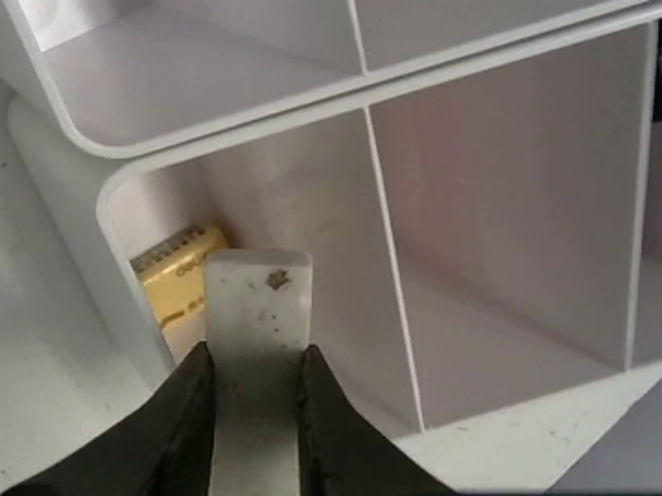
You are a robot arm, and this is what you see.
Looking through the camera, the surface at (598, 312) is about 185 millimetres away.
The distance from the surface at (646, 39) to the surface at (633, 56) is 4 millimetres.
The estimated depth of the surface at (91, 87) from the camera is 150 millimetres.
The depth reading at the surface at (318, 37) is 133 millimetres.
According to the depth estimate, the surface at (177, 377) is 122 millimetres from the camera.
